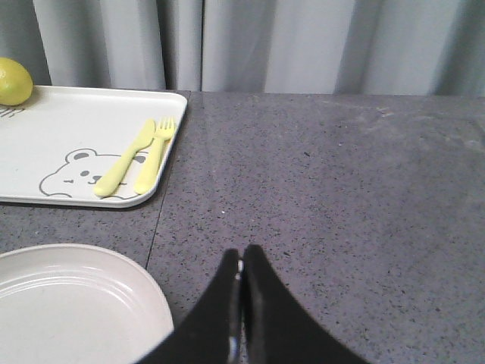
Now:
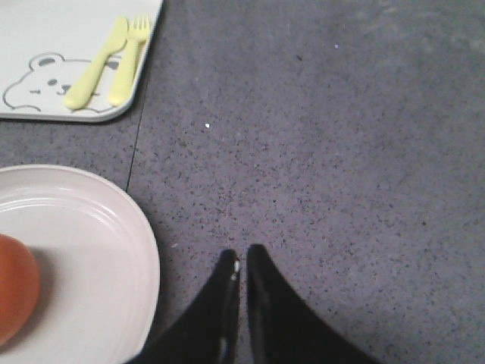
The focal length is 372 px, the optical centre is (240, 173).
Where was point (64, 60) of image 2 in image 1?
[96, 154]
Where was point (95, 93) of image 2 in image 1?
[123, 183]
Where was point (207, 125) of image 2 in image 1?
[222, 212]
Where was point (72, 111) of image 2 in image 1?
[100, 198]
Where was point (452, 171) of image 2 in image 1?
[460, 258]
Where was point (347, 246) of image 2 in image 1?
[362, 331]
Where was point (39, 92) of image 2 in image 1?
[72, 181]
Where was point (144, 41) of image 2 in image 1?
[169, 139]
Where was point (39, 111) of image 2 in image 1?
[70, 198]
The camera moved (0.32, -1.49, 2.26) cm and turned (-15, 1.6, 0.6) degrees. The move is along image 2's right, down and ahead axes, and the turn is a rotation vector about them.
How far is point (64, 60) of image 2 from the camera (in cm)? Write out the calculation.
In image 1: (96, 154)
Lens distortion: small
Without the rotation = (96, 154) rotated by (15, -1.6, -0.6) degrees = (76, 54)
Parallax in x = 76 - 64 = 12 px
Pixels from centre = 76 - 240 = -164 px
Depth = (focal length * move right - pixels from centre * move ahead) / parallax = (372 * 0.32 - (-164) * 2.26) / 12 = (119.04 - (-370.64)) / 12 = 489.68 / 12 = 40.8 cm
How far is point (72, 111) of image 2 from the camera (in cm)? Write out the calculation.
In image 1: (100, 198)
Lens distortion: small
Without the rotation = (100, 198) rotated by (15, -1.6, -0.6) degrees = (85, 101)
Parallax in x = 85 - 72 = 13 px
Pixels from centre = 85 - 240 = -155 px
Depth = (focal length * move right - pixels from centre * move ahead) / parallax = (372 * 0.32 - (-155) * 2.26) / 13 = (119.04 - (-350.3)) / 13 = 469.34 / 13 = 36.1 cm
